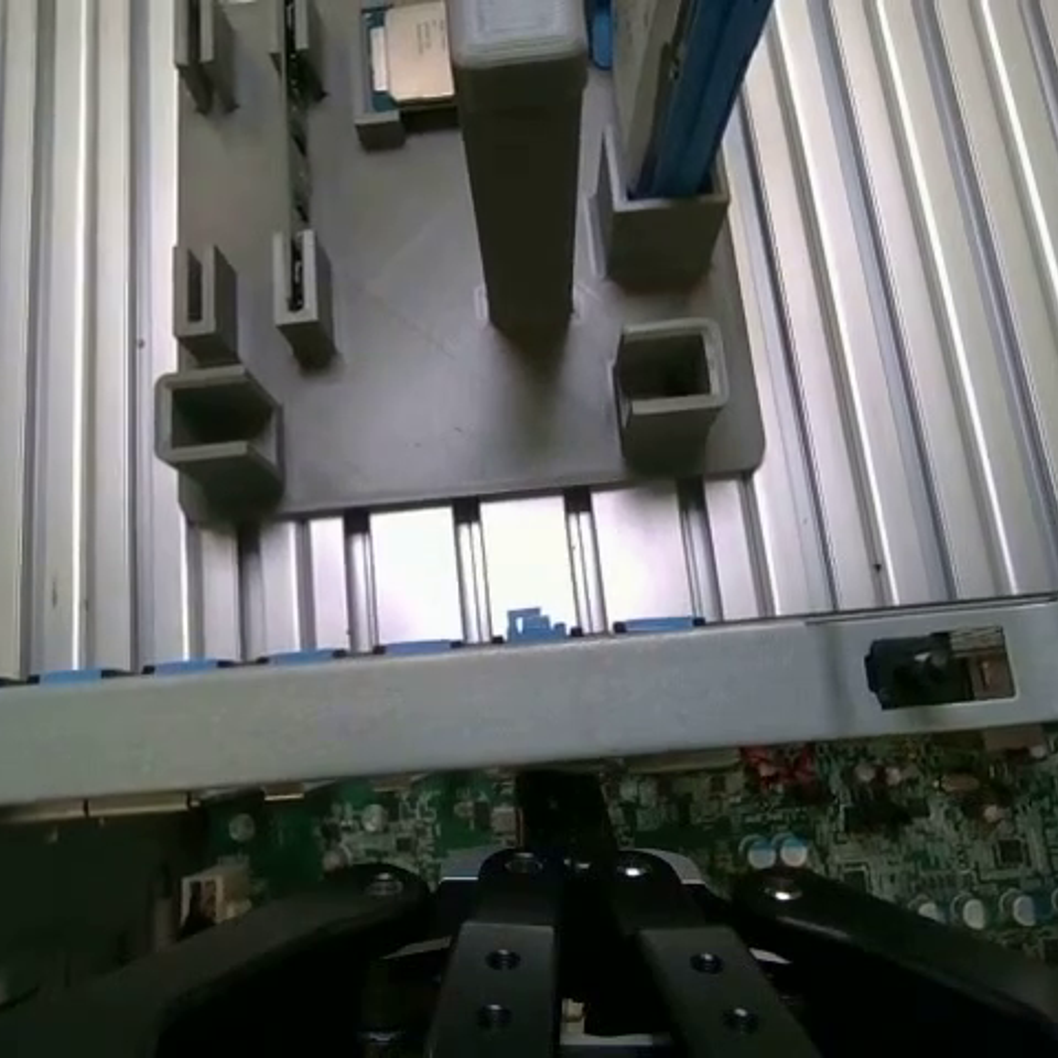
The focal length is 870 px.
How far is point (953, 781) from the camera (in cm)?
25.5
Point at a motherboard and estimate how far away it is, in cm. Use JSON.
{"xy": [1039, 838], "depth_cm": 25.1}
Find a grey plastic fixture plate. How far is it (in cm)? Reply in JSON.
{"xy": [428, 408], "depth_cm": 31.0}
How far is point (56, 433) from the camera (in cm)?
32.2
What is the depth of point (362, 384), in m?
0.313
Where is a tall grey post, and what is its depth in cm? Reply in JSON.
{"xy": [516, 49], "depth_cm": 17.8}
